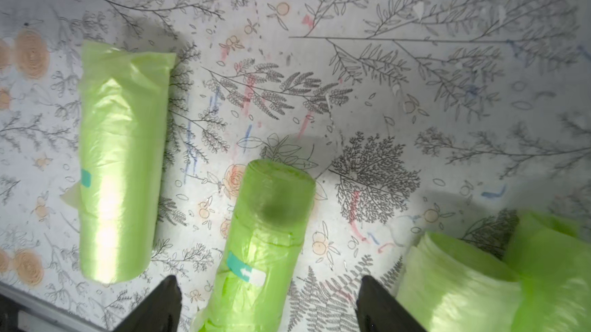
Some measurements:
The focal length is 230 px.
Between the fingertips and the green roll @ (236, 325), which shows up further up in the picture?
the fingertips
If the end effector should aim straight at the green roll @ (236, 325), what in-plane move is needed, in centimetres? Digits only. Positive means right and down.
[-2.2, +7.0]
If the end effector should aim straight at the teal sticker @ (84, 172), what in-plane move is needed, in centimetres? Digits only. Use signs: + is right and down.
[-12.5, -1.0]
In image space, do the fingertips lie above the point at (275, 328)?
yes
